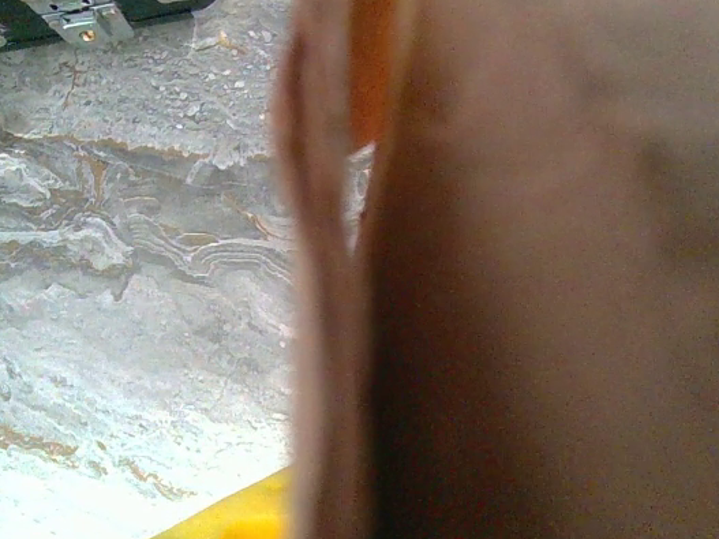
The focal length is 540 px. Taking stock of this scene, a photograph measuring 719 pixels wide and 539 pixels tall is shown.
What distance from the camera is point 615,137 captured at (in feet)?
0.614

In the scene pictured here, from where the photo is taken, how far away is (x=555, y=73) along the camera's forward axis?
7.78 inches

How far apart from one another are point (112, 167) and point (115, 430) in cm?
11.3

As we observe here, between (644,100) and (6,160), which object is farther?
(6,160)

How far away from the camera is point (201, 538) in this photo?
64mm

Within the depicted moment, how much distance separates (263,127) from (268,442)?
0.134m

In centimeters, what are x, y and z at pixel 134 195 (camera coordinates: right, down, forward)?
(-9.6, -3.2, 22.7)

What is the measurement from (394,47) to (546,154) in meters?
0.071

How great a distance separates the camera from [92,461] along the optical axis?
0.220m

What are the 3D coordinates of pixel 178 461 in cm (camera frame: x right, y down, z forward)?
(-7.7, 8.2, 22.1)

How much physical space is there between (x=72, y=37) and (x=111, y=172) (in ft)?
0.174

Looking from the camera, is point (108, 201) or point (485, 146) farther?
point (108, 201)

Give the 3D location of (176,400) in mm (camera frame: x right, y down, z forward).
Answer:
(-78, 56, 222)

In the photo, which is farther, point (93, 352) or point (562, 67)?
point (93, 352)

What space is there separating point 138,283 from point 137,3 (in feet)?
0.357

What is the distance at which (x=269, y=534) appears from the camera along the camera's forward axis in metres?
0.069

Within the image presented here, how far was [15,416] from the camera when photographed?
220mm

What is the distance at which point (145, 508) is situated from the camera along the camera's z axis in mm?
219

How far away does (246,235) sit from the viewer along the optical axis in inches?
8.95

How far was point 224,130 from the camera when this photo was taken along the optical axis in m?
0.230

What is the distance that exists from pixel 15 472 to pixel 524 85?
25.9cm
